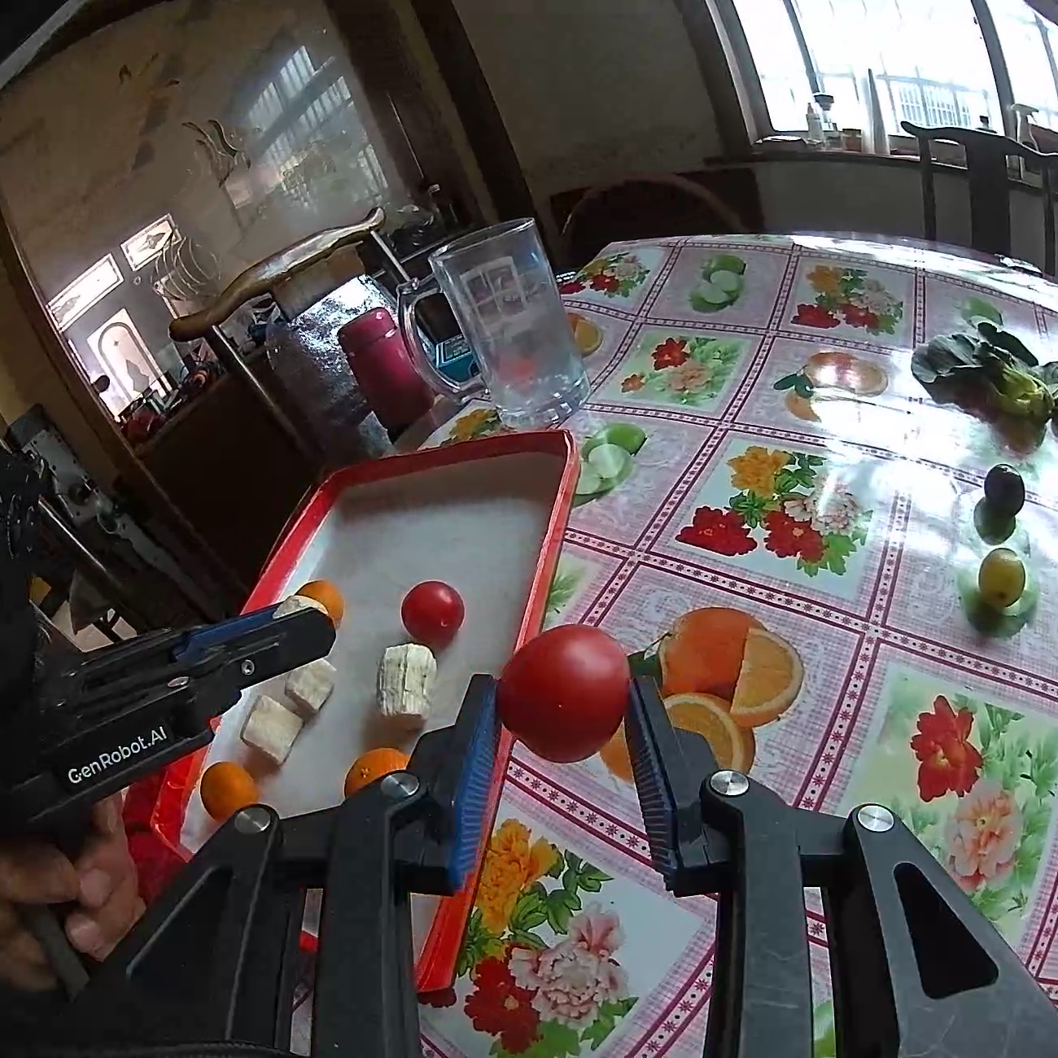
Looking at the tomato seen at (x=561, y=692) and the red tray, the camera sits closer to the tomato.
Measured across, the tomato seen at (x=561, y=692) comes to 1.3 inches.
